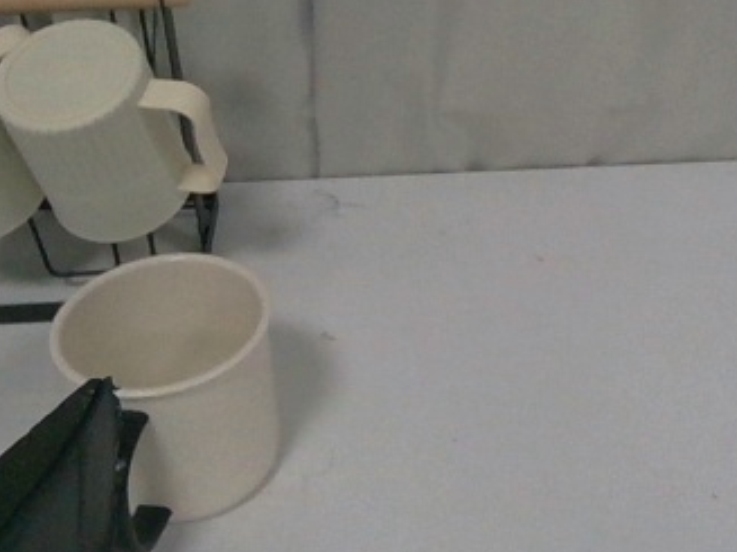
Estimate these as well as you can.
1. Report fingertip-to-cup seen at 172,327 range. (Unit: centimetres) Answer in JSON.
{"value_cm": 37}
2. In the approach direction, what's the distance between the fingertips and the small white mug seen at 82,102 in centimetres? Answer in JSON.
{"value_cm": 31}
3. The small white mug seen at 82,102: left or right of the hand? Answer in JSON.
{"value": "left"}
